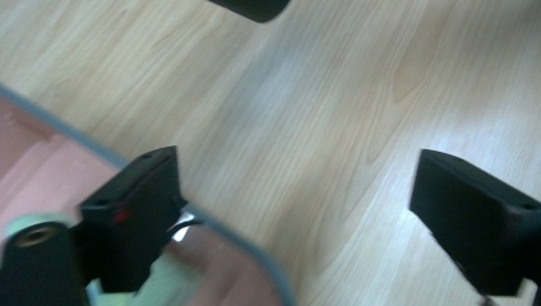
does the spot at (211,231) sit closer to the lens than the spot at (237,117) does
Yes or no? Yes
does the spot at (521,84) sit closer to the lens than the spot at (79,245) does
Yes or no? No
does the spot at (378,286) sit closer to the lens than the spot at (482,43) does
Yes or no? Yes
